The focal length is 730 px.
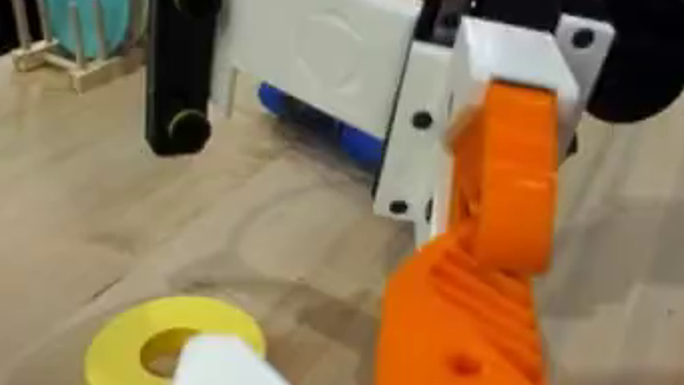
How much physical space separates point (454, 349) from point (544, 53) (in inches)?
4.32

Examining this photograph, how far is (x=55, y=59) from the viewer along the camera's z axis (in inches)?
27.72

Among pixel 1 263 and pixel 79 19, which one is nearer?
pixel 1 263

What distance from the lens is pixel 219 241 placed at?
478 millimetres

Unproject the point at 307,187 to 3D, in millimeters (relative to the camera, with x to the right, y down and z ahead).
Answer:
(-25, -3, 541)

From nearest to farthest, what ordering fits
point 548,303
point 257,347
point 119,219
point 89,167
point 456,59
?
point 456,59, point 257,347, point 548,303, point 119,219, point 89,167

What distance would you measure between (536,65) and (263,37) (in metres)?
0.14

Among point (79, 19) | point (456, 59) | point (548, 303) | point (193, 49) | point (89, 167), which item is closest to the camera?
point (456, 59)

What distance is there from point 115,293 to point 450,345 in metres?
0.31

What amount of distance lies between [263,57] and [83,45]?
43.8cm

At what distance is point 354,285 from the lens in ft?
1.46

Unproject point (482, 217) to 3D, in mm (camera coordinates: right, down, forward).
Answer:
(37, 7, 189)

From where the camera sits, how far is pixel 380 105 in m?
0.29

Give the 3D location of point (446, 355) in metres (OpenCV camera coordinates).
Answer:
(0.024, 0.038, 0.166)

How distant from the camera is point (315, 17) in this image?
11.79 inches

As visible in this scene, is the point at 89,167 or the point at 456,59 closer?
the point at 456,59

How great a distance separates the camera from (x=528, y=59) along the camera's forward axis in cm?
22.3

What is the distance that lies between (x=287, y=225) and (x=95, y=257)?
0.12 m

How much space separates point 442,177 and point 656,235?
12.11 inches

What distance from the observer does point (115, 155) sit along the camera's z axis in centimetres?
57.3

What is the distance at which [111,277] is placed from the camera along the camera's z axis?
44.5 cm

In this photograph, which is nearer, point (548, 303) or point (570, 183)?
point (548, 303)

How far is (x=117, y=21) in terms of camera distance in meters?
0.68
